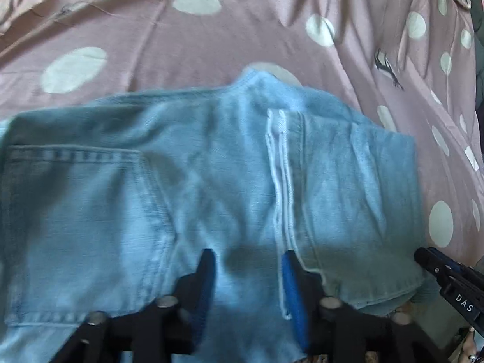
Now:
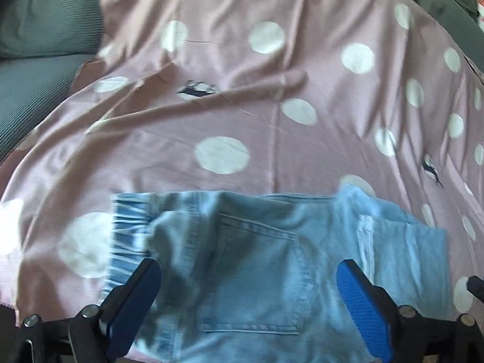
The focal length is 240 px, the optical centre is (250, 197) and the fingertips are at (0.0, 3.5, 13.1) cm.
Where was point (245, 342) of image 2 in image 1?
[51, 345]
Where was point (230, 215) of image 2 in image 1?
[24, 145]
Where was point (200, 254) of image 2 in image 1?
out of view
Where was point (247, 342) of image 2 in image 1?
[53, 344]
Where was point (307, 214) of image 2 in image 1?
[167, 117]
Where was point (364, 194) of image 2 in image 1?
[276, 81]
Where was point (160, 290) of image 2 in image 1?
out of view
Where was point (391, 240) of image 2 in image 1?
[326, 146]
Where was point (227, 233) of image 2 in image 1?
[14, 174]
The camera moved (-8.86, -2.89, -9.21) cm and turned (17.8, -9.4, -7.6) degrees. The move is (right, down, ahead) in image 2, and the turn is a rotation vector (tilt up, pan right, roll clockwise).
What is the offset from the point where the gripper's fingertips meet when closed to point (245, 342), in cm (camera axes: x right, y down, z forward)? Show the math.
In image 1: (51, 345)
Lens distortion: too large to triangulate
Depth ≈ 15.2 cm
Right of the camera ≈ -0.4 cm
Down from the camera ≈ 10.6 cm
Offset = (right, down, depth) - fingertips = (-0.4, 10.6, 15.2) - (0.0, 3.5, 13.1) = (-0.4, 7.1, 2.1) cm
Between the fingers? no
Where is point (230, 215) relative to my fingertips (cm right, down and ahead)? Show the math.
In image 1: (24, 145)
Lens distortion: too large to triangulate
Depth ≈ 20.3 cm
Right of the camera = (x - centre x) * depth / focal length = (230 - 250) * 20.3 / 240 = -1.7 cm
Down from the camera = (y - centre y) * depth / focal length = (215 - 197) * 20.3 / 240 = 1.5 cm
Offset = (right, down, depth) - fingertips = (-1.7, 1.5, 20.3) - (0.0, 3.5, 13.1) = (-1.7, -2.0, 7.2) cm
Between the fingers? no
